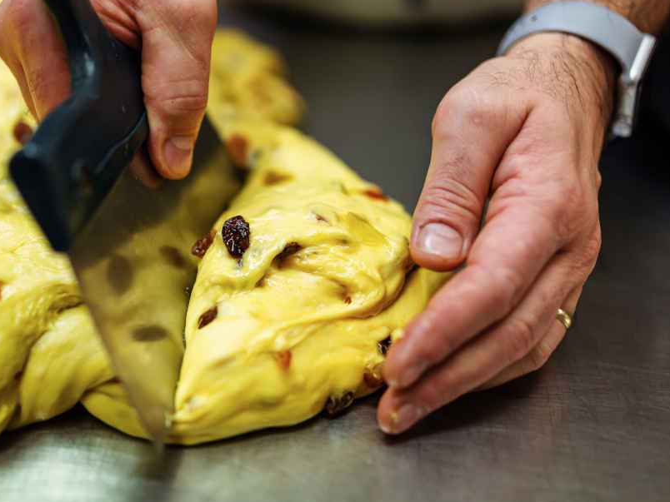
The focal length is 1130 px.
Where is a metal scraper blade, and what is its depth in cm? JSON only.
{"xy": [151, 271], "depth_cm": 49.3}
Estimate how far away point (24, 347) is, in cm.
48.1
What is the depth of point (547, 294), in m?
0.483
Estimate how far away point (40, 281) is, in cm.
48.9
